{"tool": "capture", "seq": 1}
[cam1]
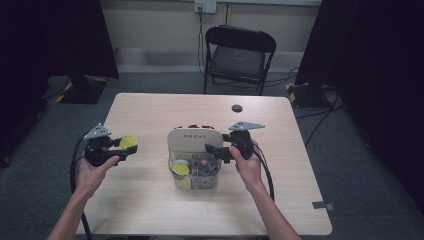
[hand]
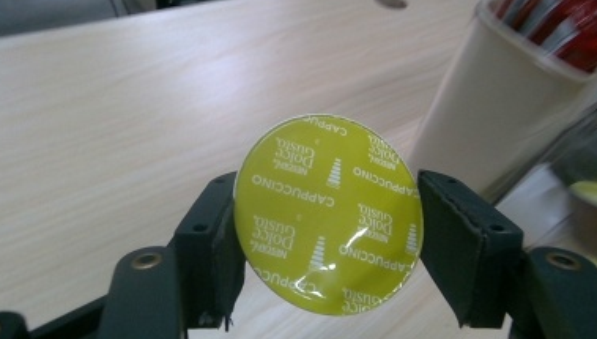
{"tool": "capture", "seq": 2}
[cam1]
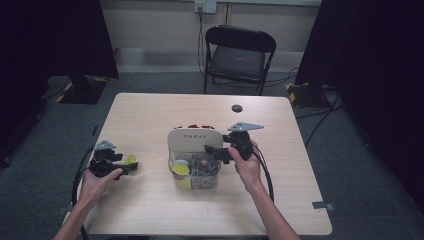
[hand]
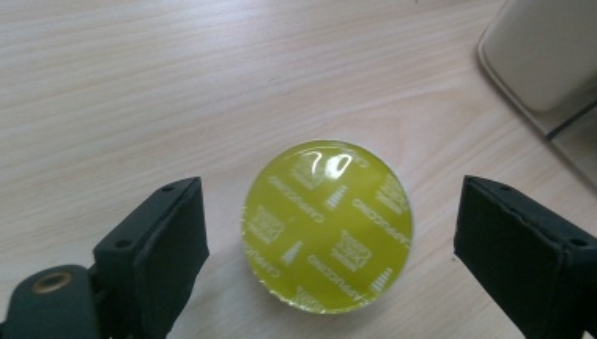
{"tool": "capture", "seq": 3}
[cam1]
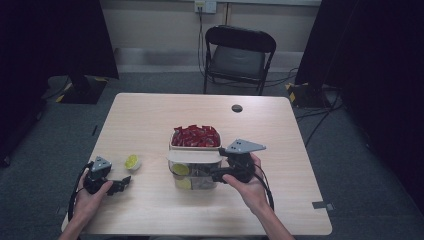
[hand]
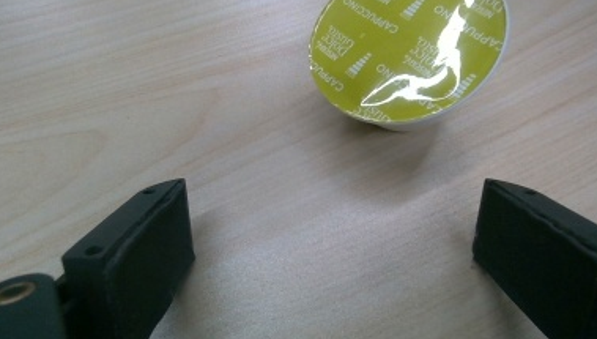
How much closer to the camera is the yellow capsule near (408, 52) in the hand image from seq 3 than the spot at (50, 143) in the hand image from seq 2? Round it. 2 inches.
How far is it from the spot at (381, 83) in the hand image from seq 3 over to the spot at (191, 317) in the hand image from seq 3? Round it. 3 inches.
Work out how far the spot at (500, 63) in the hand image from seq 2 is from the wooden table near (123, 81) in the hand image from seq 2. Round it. 8 inches.
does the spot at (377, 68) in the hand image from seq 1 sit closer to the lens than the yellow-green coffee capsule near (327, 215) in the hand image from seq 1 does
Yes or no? No.
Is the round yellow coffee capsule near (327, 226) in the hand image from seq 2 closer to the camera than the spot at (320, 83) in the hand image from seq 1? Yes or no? Yes.
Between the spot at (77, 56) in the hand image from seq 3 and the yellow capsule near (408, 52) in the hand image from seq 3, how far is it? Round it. 5 inches.
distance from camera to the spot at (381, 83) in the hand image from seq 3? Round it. 4 inches.
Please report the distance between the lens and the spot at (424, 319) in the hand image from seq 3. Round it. 4 inches.
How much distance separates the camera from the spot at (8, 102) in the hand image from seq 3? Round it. 5 inches.
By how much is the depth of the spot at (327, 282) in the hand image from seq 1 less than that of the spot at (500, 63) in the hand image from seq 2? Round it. 5 inches.
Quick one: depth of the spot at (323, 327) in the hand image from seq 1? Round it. 8 inches.
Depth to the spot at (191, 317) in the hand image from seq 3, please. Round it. 4 inches.
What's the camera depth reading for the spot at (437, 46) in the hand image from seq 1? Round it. 17 inches.
